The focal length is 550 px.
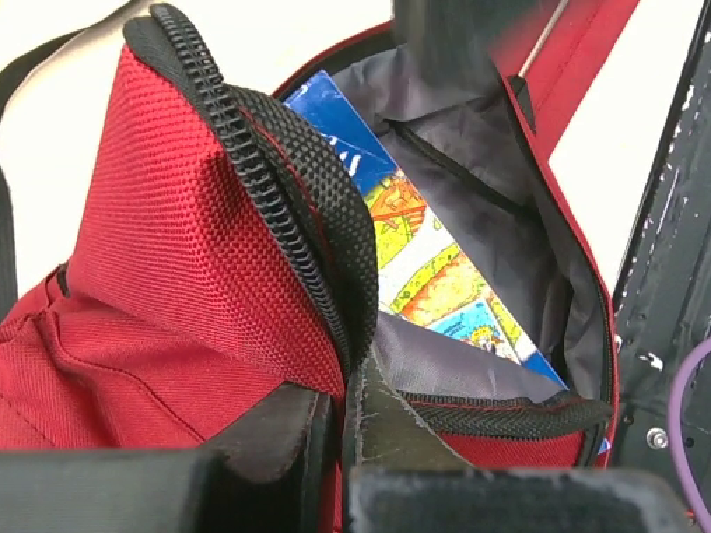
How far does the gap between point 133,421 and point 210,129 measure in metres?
0.12

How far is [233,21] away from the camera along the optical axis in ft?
1.24

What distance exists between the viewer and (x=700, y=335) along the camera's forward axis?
1.130 feet

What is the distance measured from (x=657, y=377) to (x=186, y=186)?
13.71 inches

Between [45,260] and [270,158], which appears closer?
[270,158]

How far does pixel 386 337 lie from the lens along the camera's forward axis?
16.5cm

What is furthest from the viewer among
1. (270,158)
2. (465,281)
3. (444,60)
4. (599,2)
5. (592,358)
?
(599,2)

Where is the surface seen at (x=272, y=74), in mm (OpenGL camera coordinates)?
(-57, 131, -374)

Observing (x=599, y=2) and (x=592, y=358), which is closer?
(x=592, y=358)

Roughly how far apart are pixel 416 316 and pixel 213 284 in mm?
139

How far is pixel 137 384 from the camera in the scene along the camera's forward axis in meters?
0.17

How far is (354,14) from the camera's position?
0.37 metres

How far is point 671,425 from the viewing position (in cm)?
29.5

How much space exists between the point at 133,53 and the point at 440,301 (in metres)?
0.16

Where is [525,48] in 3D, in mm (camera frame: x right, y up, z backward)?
(115, 147, -360)

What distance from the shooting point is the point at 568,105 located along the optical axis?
0.36 meters

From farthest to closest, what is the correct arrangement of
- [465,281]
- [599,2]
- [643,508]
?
1. [599,2]
2. [465,281]
3. [643,508]

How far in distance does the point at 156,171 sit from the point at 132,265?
37 millimetres

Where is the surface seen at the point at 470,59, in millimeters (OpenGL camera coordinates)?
(34, 61, -160)

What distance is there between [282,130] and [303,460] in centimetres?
5.2

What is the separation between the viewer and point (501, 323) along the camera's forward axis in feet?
0.74

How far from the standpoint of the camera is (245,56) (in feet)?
1.23
